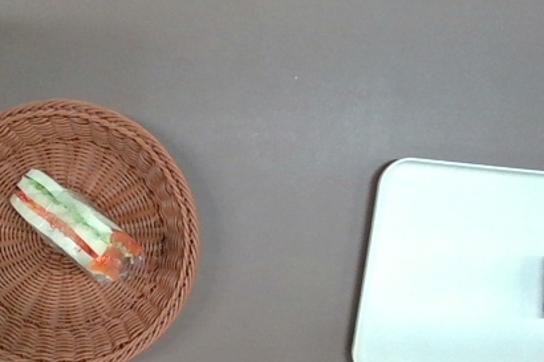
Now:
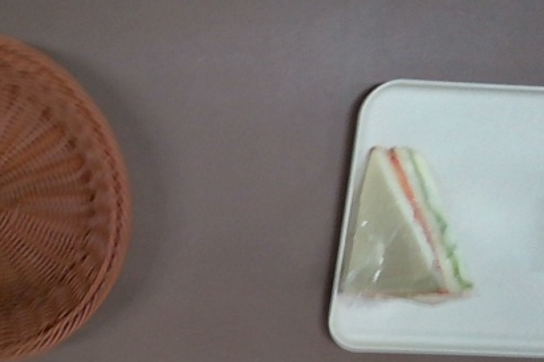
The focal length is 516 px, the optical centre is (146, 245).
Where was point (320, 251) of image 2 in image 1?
[345, 293]
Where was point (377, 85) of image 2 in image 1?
[393, 161]
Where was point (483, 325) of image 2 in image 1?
out of view
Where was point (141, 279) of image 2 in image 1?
[196, 310]
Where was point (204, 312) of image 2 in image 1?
[248, 341]
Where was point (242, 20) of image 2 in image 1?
[288, 106]
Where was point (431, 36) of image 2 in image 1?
[434, 126]
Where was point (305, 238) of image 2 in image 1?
[334, 281]
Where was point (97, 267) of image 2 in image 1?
[166, 295]
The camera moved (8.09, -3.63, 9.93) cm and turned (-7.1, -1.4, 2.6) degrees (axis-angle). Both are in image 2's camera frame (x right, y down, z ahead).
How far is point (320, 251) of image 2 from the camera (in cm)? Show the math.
Same point in image 1: (345, 293)
Lens distortion: small
Corrected for the turn = (345, 293) rotated by (7.1, 1.4, -2.6) degrees = (360, 220)
Parallax in x = 360 - 320 = 40 px
Pixels from centre = 360 - 146 = 214 px
Depth = (focal length × move right - pixels from centre × move ahead) / parallax = (516 × 8.09 - 214 × 9.93) / 40 = (4174.44 - 2125.02) / 40 = 2049.42 / 40 = 51.2 cm
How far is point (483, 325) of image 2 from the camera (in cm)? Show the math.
Same point in image 1: out of view, so can't triangulate
Estimated depth ≈ 52.9 cm
